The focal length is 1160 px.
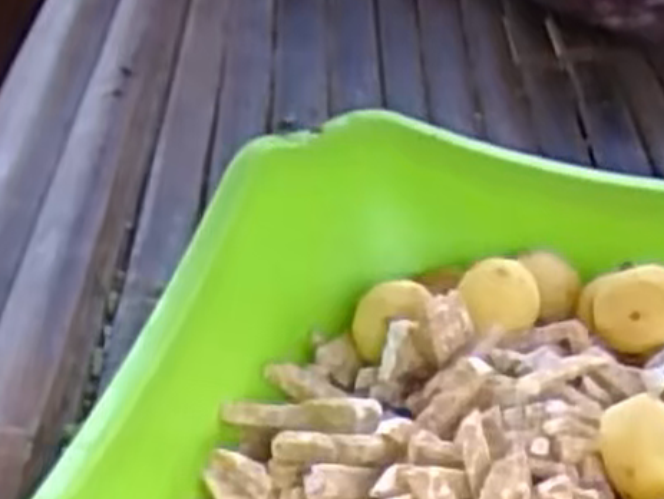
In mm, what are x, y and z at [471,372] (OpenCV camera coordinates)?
(45, 39, 372)

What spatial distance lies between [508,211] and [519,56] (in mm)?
283

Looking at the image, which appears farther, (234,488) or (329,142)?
(329,142)

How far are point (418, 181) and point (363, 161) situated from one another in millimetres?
23

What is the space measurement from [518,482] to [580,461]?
27 mm

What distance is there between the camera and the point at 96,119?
636mm

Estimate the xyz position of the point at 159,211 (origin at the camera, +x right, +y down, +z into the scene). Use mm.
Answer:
(-83, -19, 577)

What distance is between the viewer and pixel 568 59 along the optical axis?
0.698 m

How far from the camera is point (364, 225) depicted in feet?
1.526

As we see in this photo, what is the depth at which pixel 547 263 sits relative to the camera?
44.9 centimetres

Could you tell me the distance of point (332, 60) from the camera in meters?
0.742

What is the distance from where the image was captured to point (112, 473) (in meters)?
0.385

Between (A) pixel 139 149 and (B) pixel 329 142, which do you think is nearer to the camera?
(B) pixel 329 142

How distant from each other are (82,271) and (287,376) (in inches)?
5.66

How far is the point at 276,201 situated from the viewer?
0.465 metres

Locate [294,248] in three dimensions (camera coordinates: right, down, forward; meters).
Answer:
(-0.015, -0.001, 0.479)

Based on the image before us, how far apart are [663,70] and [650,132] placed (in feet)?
0.248

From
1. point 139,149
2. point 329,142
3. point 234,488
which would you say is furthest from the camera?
point 139,149

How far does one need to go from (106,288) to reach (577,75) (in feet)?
1.065

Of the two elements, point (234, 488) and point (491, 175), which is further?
point (491, 175)

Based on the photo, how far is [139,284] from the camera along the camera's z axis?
1.743 ft

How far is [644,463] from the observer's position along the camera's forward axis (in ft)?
1.039

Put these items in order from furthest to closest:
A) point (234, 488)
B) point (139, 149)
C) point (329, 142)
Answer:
point (139, 149) → point (329, 142) → point (234, 488)
